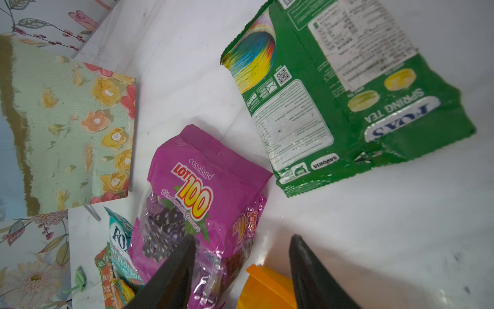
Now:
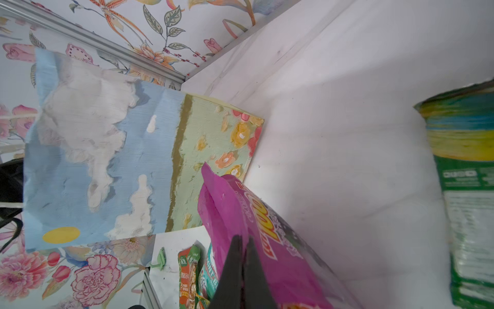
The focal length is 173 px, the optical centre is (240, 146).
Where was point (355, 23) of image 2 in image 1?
out of view
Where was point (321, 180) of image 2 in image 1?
[193, 123]
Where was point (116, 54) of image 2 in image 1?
out of view
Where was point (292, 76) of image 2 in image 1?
[158, 36]
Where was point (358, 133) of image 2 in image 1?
[208, 72]
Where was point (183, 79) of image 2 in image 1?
hidden
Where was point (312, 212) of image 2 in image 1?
hidden
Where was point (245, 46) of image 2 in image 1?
[115, 15]
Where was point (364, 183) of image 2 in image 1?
[218, 112]
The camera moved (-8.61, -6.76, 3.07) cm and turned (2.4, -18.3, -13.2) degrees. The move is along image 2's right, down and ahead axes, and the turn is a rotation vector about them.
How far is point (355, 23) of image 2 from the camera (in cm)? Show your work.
In image 1: out of view, so can't triangulate
Depth ≈ 22.6 cm
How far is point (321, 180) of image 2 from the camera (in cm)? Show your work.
In image 1: (193, 123)
Lens distortion: small
Without the rotation = (193, 123) rotated by (-2.4, 18.3, 13.2) degrees = (254, 127)
Disparity in x = 254 - 321 = -67 px
Pixels from centre = 254 - 240 = 14 px
Depth = (focal length · move right - pixels from centre · move ahead) / disparity = (173 · (-8.61) - 14 · 3.07) / (-67) = (-1489.53 - 42.98) / (-67) = -1532.51 / (-67) = 22.9 cm
